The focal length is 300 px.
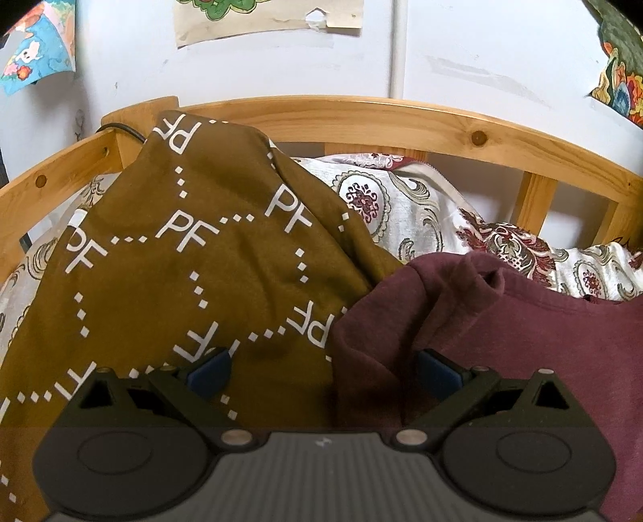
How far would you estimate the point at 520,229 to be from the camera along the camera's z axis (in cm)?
32.5

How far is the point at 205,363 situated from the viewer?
115 mm

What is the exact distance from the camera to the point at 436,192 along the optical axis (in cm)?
31.5

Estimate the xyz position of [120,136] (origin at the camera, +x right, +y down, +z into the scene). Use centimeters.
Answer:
(-25.7, -18.2, 28.6)

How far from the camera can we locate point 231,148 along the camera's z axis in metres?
0.174

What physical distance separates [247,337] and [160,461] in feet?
0.380

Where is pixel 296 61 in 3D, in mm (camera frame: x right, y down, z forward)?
(-34, -272, 302)

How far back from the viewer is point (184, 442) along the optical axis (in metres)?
0.054

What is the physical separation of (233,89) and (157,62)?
133 millimetres

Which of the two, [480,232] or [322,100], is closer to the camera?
[322,100]

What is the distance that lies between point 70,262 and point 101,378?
93 millimetres

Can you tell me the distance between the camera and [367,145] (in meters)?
0.310

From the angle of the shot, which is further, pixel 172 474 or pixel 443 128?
pixel 443 128

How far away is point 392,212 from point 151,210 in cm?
21.1

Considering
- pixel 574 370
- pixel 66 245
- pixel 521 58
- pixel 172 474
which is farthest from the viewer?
pixel 521 58

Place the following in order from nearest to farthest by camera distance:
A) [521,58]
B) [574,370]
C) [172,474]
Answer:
[172,474] → [574,370] → [521,58]

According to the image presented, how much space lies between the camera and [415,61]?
0.289 meters

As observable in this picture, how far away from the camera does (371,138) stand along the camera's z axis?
0.997 feet

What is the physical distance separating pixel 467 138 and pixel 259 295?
28.4cm

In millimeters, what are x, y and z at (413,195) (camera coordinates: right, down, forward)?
(93, -87, 294)

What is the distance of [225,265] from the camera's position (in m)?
0.168

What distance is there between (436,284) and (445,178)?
0.724 feet
